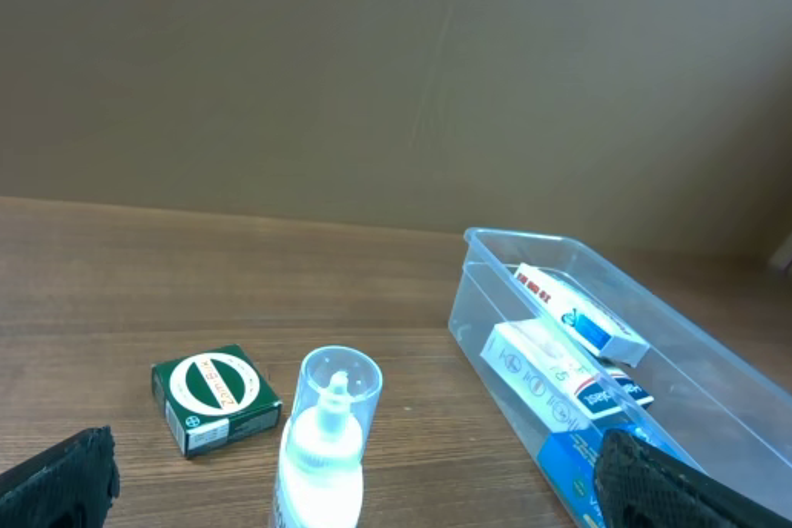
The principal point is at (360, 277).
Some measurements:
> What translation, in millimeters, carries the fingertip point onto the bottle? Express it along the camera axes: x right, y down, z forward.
(-6, 6, 82)
